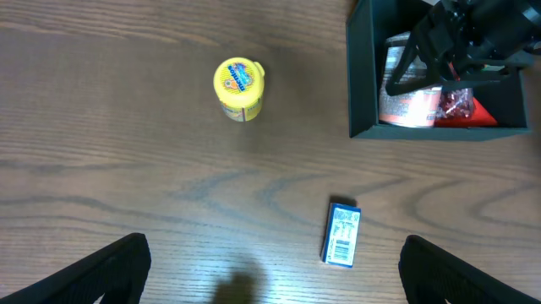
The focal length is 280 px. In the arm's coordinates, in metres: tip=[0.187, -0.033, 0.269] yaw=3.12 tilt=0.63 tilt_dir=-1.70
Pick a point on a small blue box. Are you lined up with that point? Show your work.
Small blue box: at (344, 214)
Spot straight below the gripper: (254, 210)
Gap right in the image ≈ 0.115 m
Gap up in the image ≈ -0.003 m
Image right, in the arm's axes = (cos(yaw), sin(yaw)) = (cos(3.12), sin(3.12)) = (-1.000, 0.022)
Image up, in the arm's axes = (-sin(yaw), cos(yaw)) = (-0.022, -1.000)
Move = gap right × image right + gap up × image up = 0.115 × (-1.000, 0.022) + (-0.003) × (-0.022, -1.000) = (-0.115, 0.006) m
New position = tip + move = (0.187, -0.033) + (-0.115, 0.006) = (0.072, -0.027) m
Length of the move = √((-0.115)² + 0.006²) = 0.115 m
Lined up (within 0.02 m)? 0.115 ≥ 0.02, so no
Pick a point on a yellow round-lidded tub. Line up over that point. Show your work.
Yellow round-lidded tub: at (239, 81)
Spot straight below the gripper: (254, 210)
Gap right in the image ≈ -0.021 m
Gap up in the image ≈ 0.144 m
Image right, in the arm's axes = (cos(yaw), sin(yaw)) = (cos(3.12), sin(3.12)) = (-1.000, 0.022)
Image up, in the arm's axes = (-sin(yaw), cos(yaw)) = (-0.022, -1.000)
Move = gap right × image right + gap up × image up = -0.021 × (-1.000, 0.022) + 0.144 × (-0.022, -1.000) = (0.018, -0.144) m
New position = tip + move = (0.187, -0.033) + (0.018, -0.144) = (0.205, -0.177) m
Length of the move = √(0.018² + (-0.144)²) = 0.145 m
Lined up before moving (within 0.02 m)? 0.145 ≥ 0.02, so no
